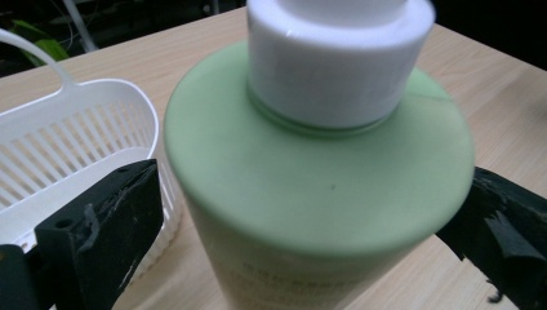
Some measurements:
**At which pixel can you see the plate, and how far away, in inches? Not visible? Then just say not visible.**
not visible

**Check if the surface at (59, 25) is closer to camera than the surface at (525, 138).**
no

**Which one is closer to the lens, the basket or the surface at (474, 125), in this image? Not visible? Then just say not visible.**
basket

